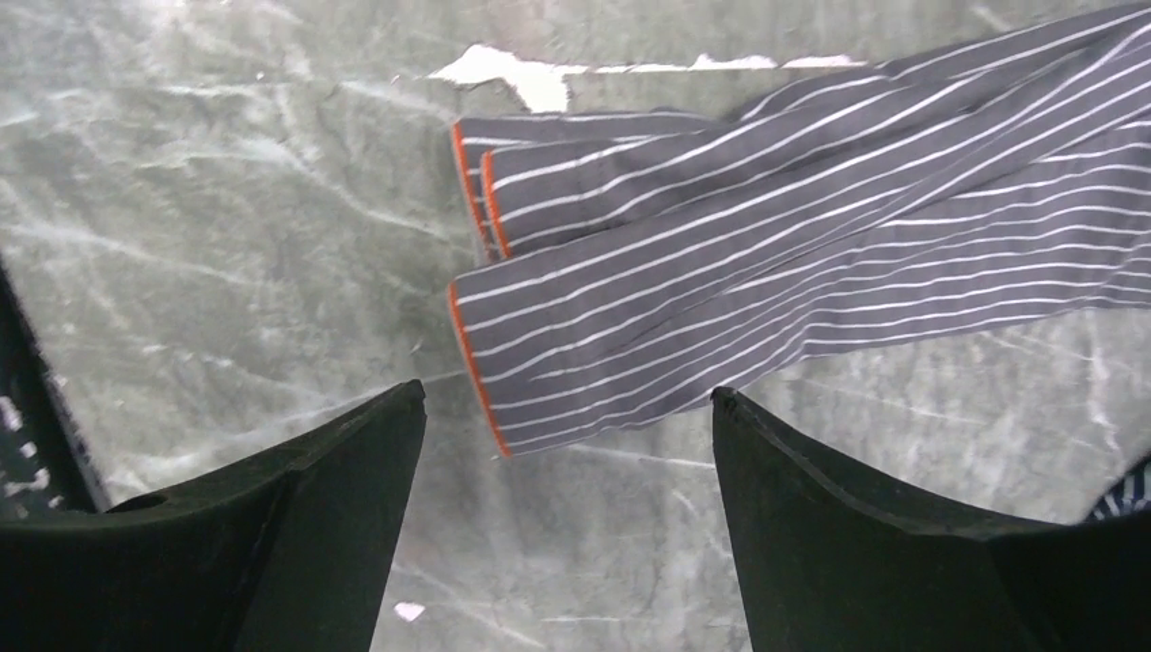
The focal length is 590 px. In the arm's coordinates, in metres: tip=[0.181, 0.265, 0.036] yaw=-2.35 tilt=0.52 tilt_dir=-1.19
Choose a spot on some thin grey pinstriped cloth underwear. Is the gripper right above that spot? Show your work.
Thin grey pinstriped cloth underwear: at (908, 204)
Spot straight below the gripper: (563, 397)
Error right in the picture: about 0.091 m
Error up in the picture: about 0.044 m
Picture right, in the arm's axes = (cos(yaw), sin(yaw)) = (cos(-2.35), sin(-2.35)) = (-0.703, -0.711)
Picture up, in the arm's axes = (-sin(yaw), cos(yaw)) = (0.711, -0.703)
Move = error right * picture right + error up * picture up = 0.091 * (-0.703, -0.711) + 0.044 * (0.711, -0.703) = (-0.033, -0.096) m
New position = tip + move = (0.181, 0.265) + (-0.033, -0.096) = (0.148, 0.169) m
Distance to move = sqrt((-0.033)^2 + (-0.096)^2) = 0.102 m
Lined up (within 0.02 m)? 0.102 >= 0.02, so no
